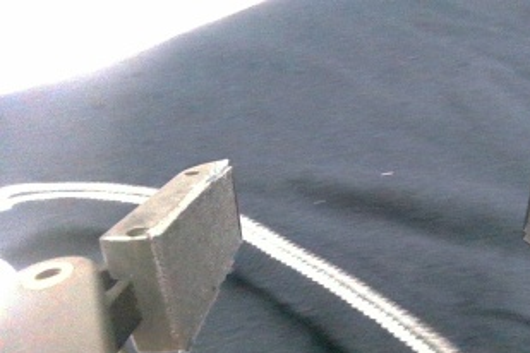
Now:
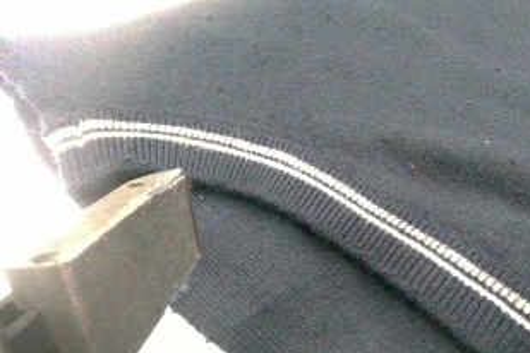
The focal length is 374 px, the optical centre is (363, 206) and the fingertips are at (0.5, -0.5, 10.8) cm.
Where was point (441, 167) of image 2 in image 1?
[345, 200]
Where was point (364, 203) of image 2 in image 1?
[269, 241]
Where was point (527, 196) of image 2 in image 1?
[419, 220]
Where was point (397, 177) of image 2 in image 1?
[305, 212]
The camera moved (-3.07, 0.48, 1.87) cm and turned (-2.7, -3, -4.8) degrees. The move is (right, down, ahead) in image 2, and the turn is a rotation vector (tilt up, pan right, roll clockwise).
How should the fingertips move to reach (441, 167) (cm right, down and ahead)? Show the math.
Same point in image 1: (345, 200)
Lens distortion: small
Corrected for the turn = (345, 200) rotated by (2.7, 3, 4.8) degrees = (366, 182)
Disparity in x = 366 - 441 = -75 px
Pixels from centre = 366 - 363 = 3 px
Depth = (focal length × move right - pixels from centre × move ahead) / disparity = (374 × (-3.07) - 3 × 1.87) / (-75) = (-1148.18 - 5.61) / (-75) = -1153.79 / (-75) = 15.4 cm
Right of the camera = (x - centre x) × depth / focal length = (441 - 363) × 15.4 / 374 = 3.2 cm
Down from the camera = (y - centre y) × depth / focal length = (167 - 206) × 15.4 / 374 = -1.6 cm
From the fingertips = (right, down, depth) - fingertips = (3.2, -1.6, 15.4) - (0.5, -0.5, 10.8) = (2.7, -1.1, 4.6) cm
Between the fingers? no
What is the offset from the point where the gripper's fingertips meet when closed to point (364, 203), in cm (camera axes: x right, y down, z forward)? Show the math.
Same point in image 1: (269, 241)
Lens distortion: small
Corrected for the turn = (269, 241) rotated by (2.7, 3, 4.8) degrees = (288, 216)
Disparity in x = 288 - 364 = -76 px
Pixels from centre = 288 - 363 = -75 px
Depth = (focal length × move right - pixels from centre × move ahead) / disparity = (374 × (-3.07) - (-75) × 1.87) / (-76) = (-1148.18 - (-140.25)) / (-76) = -1007.93 / (-76) = 13.3 cm
Right of the camera = (x - centre x) × depth / focal length = (364 - 363) × 13.3 / 374 = 0.0 cm
Down from the camera = (y - centre y) × depth / focal length = (203 - 206) × 13.3 / 374 = -0.1 cm
From the fingertips = (right, down, depth) - fingertips = (0.0, -0.1, 13.3) - (0.5, -0.5, 10.8) = (-0.5, 0.4, 2.5) cm
Between the fingers? no
